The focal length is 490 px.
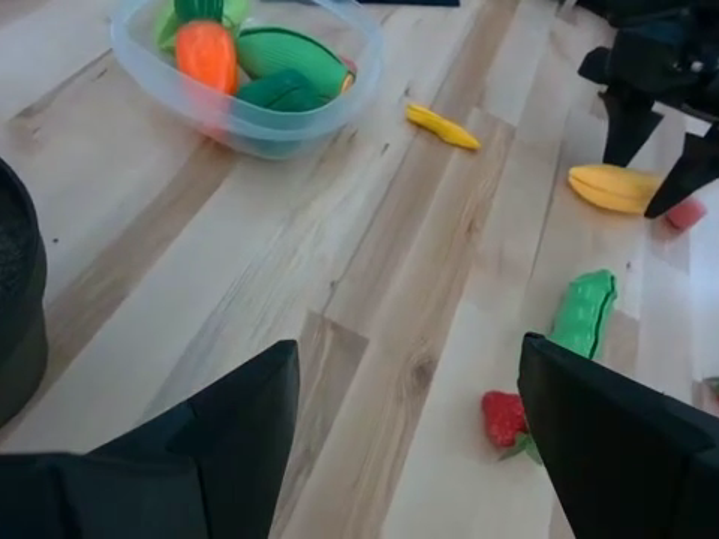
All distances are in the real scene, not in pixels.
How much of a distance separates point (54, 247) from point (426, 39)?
0.379m

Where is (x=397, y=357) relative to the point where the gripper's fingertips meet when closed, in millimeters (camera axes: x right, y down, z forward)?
(12, 32, 181)

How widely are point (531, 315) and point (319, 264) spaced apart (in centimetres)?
15.0

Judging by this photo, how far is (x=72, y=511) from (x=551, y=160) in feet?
1.482

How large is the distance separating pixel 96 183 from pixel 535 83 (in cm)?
41.2

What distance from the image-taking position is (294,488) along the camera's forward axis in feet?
0.783

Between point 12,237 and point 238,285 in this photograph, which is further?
point 238,285

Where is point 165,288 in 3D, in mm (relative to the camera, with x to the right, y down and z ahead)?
(-110, 11, 275)

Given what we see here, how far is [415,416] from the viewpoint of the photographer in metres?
0.275

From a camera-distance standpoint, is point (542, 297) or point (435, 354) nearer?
point (435, 354)

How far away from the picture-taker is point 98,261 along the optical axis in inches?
10.72

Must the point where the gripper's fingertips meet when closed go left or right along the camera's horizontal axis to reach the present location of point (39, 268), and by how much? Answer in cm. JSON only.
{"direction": "left", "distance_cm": 12.5}

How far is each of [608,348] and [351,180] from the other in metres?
0.217

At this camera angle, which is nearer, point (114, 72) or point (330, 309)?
point (330, 309)

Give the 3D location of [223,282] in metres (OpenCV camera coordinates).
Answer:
(-0.080, 0.008, 0.286)

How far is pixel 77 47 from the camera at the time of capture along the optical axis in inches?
13.81

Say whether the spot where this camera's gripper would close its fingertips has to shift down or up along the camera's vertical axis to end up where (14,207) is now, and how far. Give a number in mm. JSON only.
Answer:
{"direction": "up", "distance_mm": 44}

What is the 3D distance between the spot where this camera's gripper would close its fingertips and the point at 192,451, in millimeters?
59

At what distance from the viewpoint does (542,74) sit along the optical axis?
50.0 cm

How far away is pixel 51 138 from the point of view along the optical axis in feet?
1.003

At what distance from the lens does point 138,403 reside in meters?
0.240

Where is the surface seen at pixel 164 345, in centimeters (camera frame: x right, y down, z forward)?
(-10.4, 4.0, 25.8)

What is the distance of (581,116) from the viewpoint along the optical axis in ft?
1.574

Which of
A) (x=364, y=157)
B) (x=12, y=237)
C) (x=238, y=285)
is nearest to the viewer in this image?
(x=12, y=237)

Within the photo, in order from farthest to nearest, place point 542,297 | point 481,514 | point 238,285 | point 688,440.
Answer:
point 542,297, point 238,285, point 481,514, point 688,440

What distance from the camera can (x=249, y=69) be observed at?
34.6 centimetres

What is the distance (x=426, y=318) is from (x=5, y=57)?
1.095 ft
